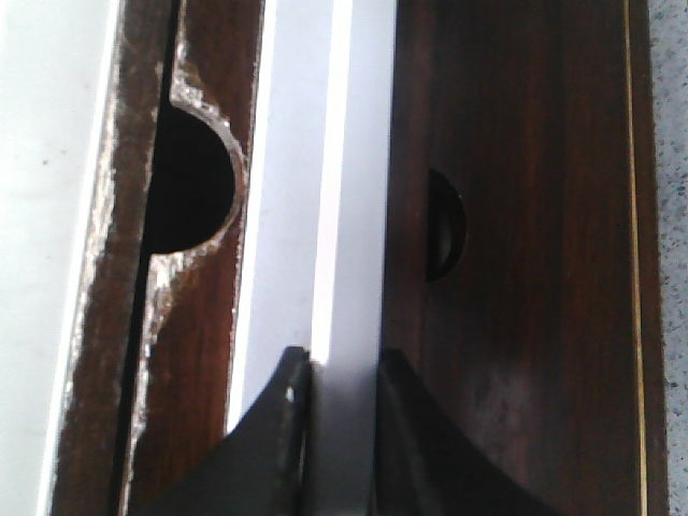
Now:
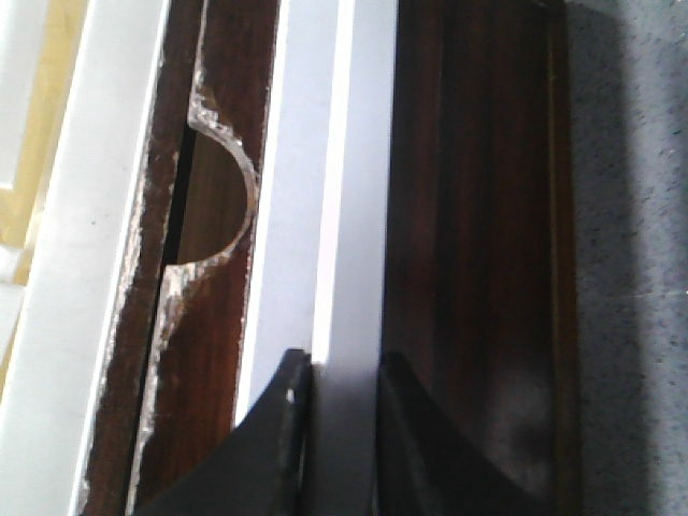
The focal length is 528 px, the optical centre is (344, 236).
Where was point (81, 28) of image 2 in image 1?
out of view
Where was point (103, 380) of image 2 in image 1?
[69, 385]
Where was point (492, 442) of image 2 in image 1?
[570, 440]
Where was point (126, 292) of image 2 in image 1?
[96, 261]
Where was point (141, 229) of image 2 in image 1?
[114, 171]
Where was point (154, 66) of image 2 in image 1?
out of view
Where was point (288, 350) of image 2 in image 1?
moved
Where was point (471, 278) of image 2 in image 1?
[544, 237]
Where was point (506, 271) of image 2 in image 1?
[584, 227]
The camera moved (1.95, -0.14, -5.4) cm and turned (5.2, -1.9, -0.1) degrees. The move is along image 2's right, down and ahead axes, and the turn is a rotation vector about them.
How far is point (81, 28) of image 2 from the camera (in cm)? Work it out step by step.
Same point in image 1: out of view, so can't triangulate
Estimated depth ≈ 21.8 cm
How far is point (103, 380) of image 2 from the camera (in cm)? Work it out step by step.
Same point in image 1: (69, 385)
Lens distortion: small
With the camera's turn undone = (69, 385) rotated by (-5.2, 1.9, 0.1) degrees = (83, 435)
Shift in y = 435 - 380 = 55 px
Pixels from centre = 435 - 236 = 199 px
Depth = (focal length · move down - pixels from centre · move ahead) / shift = (528 · (-0.14) - 199 · (-5.4)) / 55 = (-73.92 - (-1074.6)) / 55 = 1000.68 / 55 = 18.2 cm
